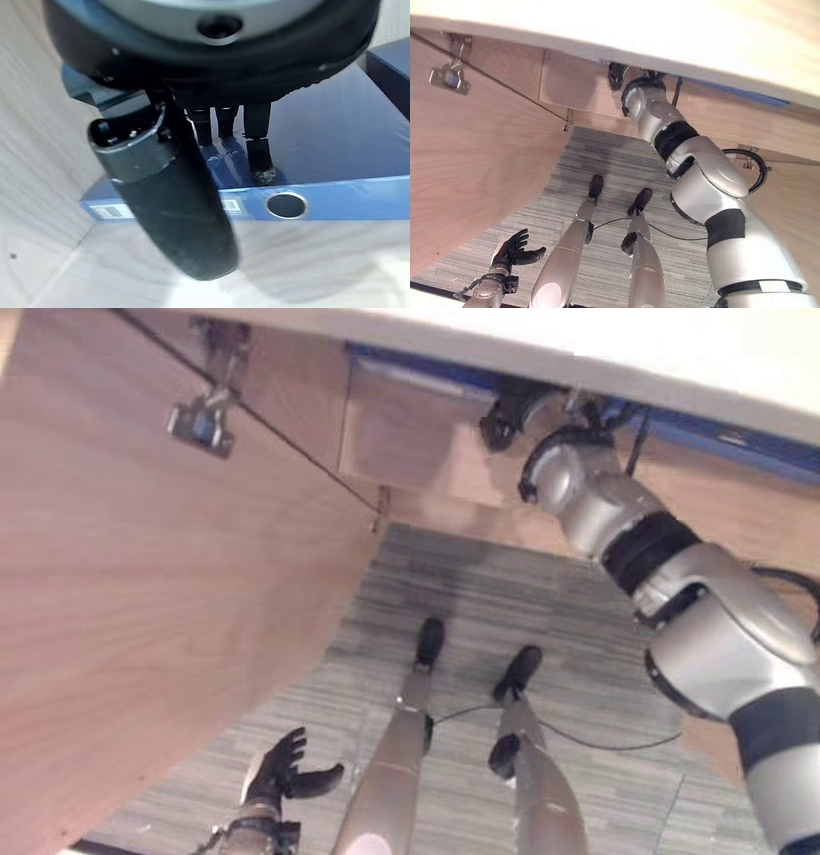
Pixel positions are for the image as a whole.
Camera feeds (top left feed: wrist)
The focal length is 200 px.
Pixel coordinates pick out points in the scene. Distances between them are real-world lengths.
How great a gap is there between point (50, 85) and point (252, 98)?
26.5cm

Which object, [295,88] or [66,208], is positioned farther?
[66,208]

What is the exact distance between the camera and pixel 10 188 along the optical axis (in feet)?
0.62

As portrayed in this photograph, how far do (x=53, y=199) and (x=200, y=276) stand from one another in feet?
0.69

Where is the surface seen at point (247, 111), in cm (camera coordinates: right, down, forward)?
(2.7, -2.7, 12.6)

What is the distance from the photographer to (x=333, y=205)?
0.420 feet

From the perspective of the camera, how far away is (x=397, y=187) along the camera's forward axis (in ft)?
0.35

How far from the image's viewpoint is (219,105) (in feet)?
0.24

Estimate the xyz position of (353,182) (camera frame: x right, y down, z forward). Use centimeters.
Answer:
(8.7, 1.7, 11.5)

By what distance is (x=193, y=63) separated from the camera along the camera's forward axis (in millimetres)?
53

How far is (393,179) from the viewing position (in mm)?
107

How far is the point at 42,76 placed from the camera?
0.752 feet

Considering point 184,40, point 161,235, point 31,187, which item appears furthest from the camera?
point 31,187

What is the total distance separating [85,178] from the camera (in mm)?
246

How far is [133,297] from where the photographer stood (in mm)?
162

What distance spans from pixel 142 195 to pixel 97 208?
21.0 centimetres

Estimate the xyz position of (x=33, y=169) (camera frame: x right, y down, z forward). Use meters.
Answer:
(-0.180, 0.016, 0.207)

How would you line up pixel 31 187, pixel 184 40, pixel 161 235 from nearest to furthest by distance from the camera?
pixel 184 40
pixel 161 235
pixel 31 187

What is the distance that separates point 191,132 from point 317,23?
0.04m

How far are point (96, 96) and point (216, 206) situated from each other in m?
0.05

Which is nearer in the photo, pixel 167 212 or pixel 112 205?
pixel 167 212

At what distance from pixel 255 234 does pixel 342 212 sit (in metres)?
0.06
